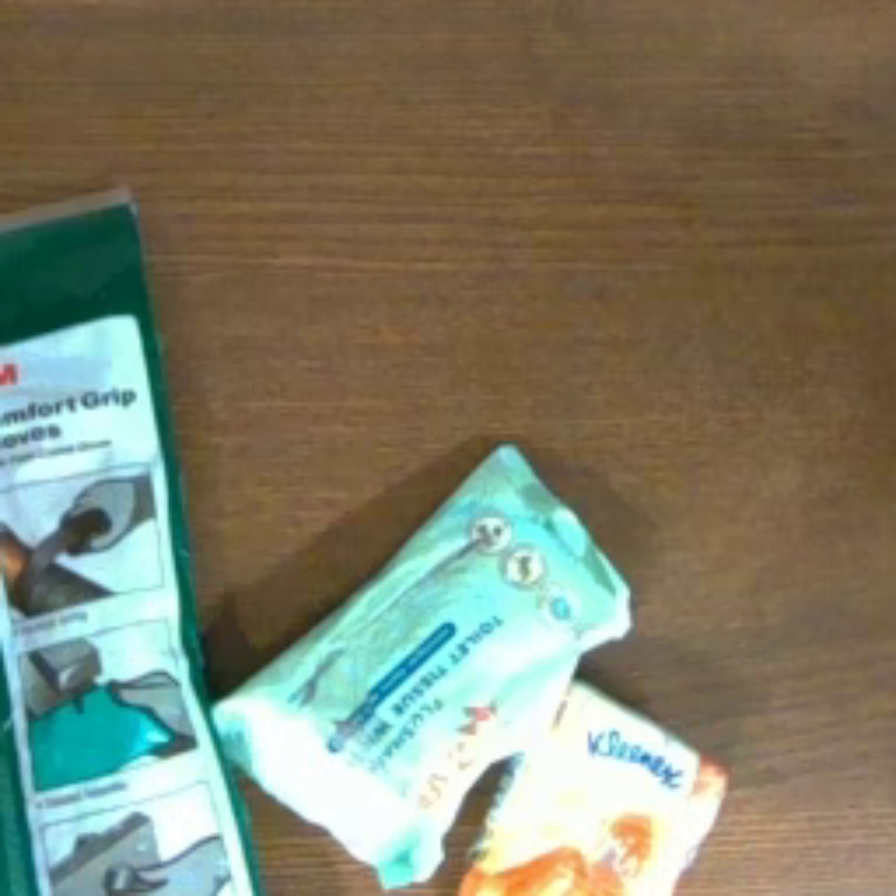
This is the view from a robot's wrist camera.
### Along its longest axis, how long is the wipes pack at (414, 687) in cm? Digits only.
11.5

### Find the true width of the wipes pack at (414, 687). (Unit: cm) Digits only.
6.1

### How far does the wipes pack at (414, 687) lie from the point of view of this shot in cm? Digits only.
31.9

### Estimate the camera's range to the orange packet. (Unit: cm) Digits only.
32.5

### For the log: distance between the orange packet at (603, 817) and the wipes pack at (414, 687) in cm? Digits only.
6.7

